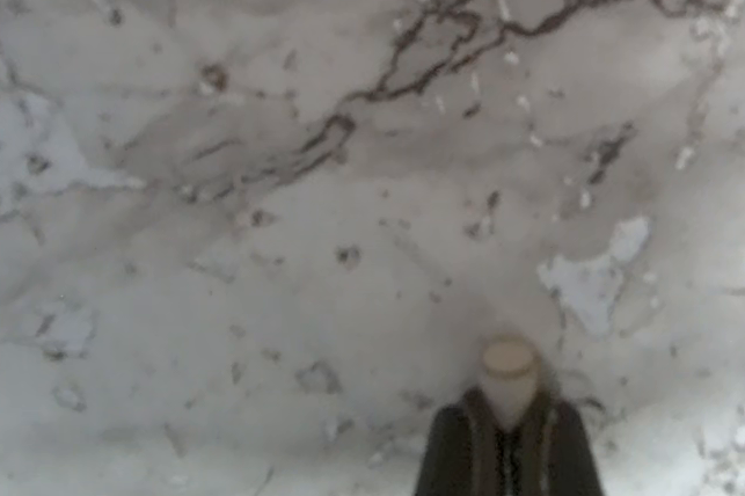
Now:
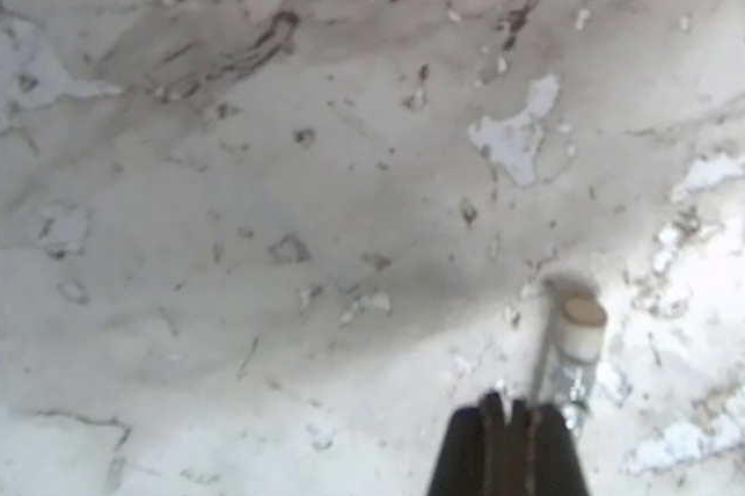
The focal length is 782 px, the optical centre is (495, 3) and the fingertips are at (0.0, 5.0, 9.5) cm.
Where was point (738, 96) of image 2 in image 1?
out of view
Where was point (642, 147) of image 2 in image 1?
[738, 308]
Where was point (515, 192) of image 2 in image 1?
[584, 342]
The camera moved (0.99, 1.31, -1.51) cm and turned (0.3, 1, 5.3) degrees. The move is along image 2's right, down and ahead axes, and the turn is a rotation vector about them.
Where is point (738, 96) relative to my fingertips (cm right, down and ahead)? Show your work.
Same point in image 1: out of view, so can't triangulate
Depth by eye ≈ 10.8 cm
Right of the camera = (x − centre x) × depth ÷ focal length = (738 − 495) × 10.8 ÷ 782 = 3.4 cm
Down from the camera = (y − centre y) × depth ÷ focal length = (96 − 3) × 10.8 ÷ 782 = 1.3 cm
Offset = (right, down, depth) − fingertips = (3.4, 1.3, 10.8) − (0.0, 5.0, 9.5) = (3.4, -3.7, 1.3) cm
If I closed now, would that point be between the fingertips? no
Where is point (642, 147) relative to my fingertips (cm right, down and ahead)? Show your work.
Same point in image 1: (738, 308)
Lens distortion: small
Without the rotation = (738, 308) rotated by (-0.3, -1, -5.3) degrees = (751, 288)
Parallax in y = 288 − 147 = 141 px
Pixels from centre = 288 − 3 = 285 px
Depth = (focal length × move down − pixels from centre × move ahead) ÷ parallax = (782 × 1.31 − 285 × (-1.51)) ÷ 141 = (1024.42 − (-430.35)) ÷ 141 = 1454.77 ÷ 141 = 10.3 cm
Right of the camera = (x − centre x) × depth ÷ focal length = (642 − 495) × 10.3 ÷ 782 = 1.9 cm
Down from the camera = (y − centre y) × depth ÷ focal length = (147 − 3) × 10.3 ÷ 782 = 1.9 cm
Offset = (right, down, depth) − fingertips = (1.9, 1.9, 10.3) − (0.0, 5.0, 9.5) = (1.9, -3.1, 0.8) cm
If I closed now, would that point be between the fingertips? no
